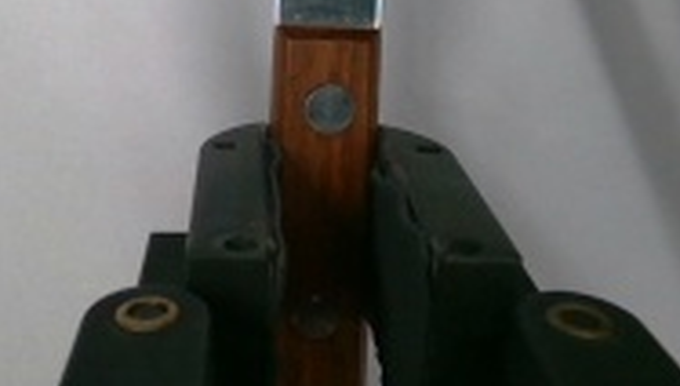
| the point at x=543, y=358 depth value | 6 cm |
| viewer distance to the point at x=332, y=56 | 8 cm |
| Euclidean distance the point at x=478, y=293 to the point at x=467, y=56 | 7 cm |
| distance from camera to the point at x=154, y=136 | 13 cm |
